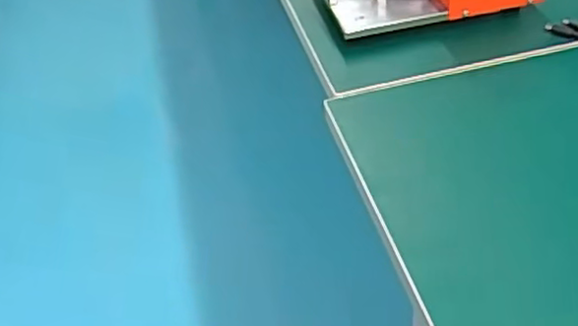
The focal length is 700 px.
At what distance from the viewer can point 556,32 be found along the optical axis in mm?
650

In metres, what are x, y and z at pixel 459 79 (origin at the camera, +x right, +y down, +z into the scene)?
(0.156, -0.076, 0.620)

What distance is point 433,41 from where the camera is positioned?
65.3 centimetres

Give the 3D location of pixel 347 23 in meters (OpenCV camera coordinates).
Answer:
(0.059, -0.138, 0.684)

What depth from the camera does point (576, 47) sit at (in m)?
0.63

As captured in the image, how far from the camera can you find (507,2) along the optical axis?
2.169 feet

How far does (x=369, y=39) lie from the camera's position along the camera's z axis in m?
0.66

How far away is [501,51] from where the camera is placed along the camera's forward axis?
638 mm

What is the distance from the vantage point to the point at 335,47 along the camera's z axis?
671 millimetres

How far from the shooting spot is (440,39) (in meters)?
0.65

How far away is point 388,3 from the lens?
0.69 metres
